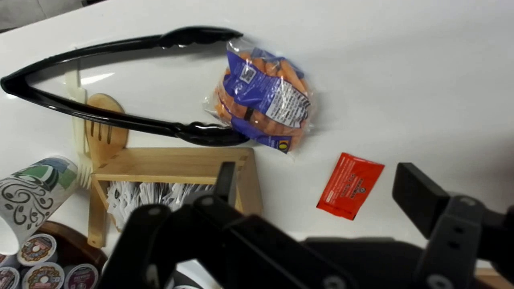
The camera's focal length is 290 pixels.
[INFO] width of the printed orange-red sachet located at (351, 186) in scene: 4.6 centimeters
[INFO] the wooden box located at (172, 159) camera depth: 33.4 centimeters
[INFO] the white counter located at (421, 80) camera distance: 25.5 centimeters
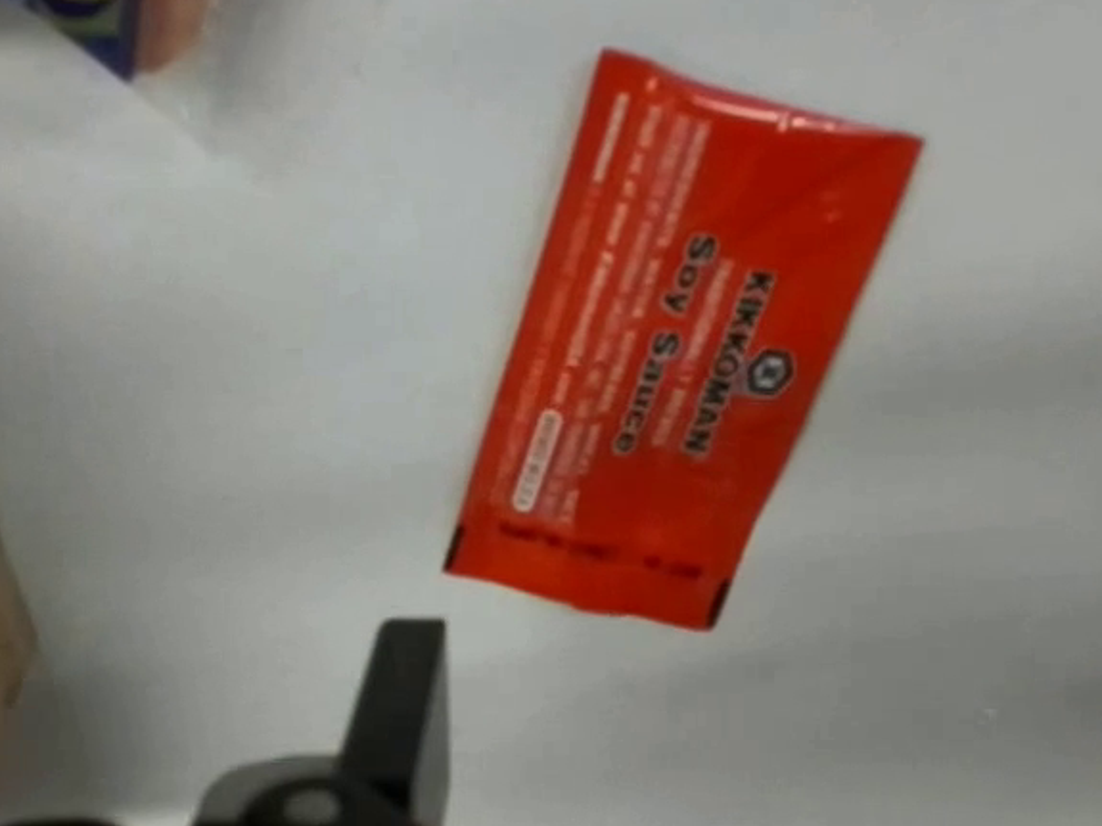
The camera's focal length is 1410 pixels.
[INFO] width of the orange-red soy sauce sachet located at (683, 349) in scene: 4.5 centimeters
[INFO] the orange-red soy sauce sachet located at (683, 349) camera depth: 20.0 centimeters
